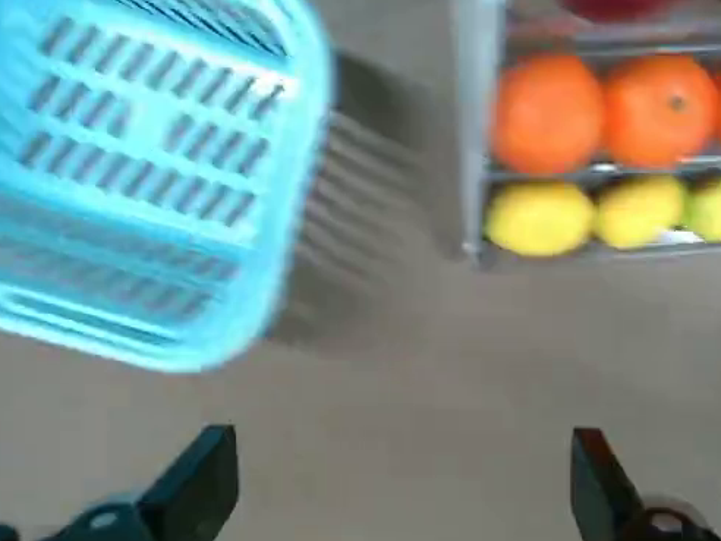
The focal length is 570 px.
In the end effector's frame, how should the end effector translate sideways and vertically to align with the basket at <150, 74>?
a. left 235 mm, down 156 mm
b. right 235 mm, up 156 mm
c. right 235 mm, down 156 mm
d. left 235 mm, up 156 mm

d

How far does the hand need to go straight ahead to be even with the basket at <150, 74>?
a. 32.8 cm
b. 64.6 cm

a

